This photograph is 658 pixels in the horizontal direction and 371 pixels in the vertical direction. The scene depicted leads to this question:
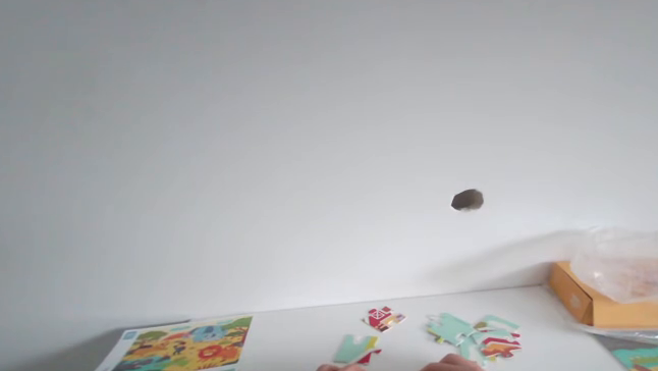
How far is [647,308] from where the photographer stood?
0.938 ft

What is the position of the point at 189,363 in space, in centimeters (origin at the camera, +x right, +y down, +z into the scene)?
(-18.0, 29.6, 40.1)

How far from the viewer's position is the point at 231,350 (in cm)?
41.0

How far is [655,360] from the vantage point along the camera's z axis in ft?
0.778

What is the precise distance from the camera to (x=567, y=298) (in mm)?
364

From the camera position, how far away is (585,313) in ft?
1.034

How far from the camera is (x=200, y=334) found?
0.461 meters

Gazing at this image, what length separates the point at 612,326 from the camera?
0.292m

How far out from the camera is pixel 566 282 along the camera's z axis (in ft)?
1.224

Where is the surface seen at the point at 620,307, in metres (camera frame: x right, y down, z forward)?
(0.367, 0.194, 0.296)

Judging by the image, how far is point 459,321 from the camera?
38.1 centimetres

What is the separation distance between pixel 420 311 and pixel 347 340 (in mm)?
124

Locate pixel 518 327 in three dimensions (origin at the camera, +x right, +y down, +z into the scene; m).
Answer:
(0.251, 0.247, 0.341)
